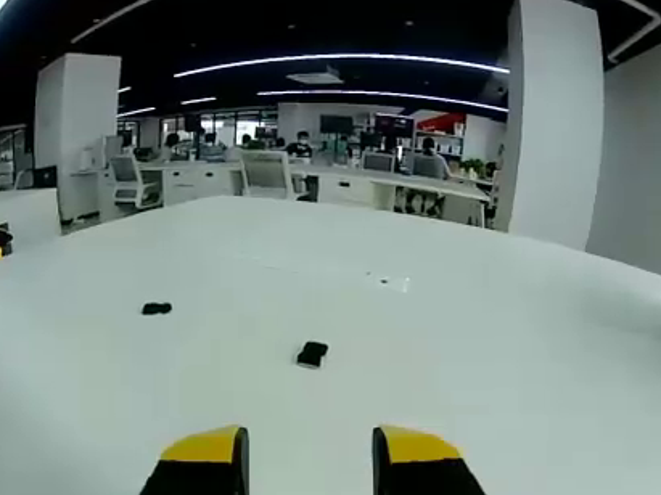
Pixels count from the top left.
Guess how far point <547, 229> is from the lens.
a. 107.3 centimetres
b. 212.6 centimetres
b. 212.6 centimetres

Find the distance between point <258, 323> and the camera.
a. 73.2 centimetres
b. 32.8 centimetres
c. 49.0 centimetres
b. 32.8 centimetres

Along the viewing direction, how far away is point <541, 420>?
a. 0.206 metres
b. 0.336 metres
a. 0.206 metres

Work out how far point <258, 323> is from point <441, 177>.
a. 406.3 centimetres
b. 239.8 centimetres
a. 406.3 centimetres

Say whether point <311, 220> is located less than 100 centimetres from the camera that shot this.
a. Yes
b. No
a. Yes

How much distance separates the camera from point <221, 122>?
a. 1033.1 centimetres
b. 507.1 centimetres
b. 507.1 centimetres

